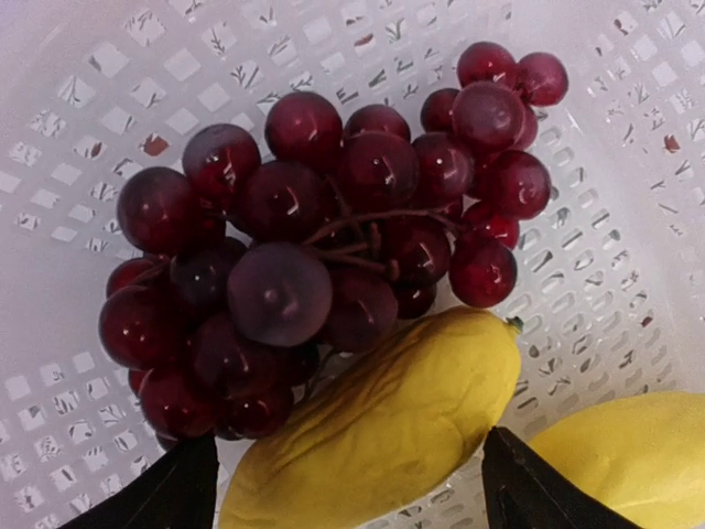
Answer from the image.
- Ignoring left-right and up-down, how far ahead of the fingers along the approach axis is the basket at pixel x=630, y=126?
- Something like 7.7 centimetres.
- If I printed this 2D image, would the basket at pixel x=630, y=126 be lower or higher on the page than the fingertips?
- The basket at pixel x=630, y=126 is higher in the 2D image.
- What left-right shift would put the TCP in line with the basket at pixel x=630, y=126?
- 12.3 centimetres right or so.
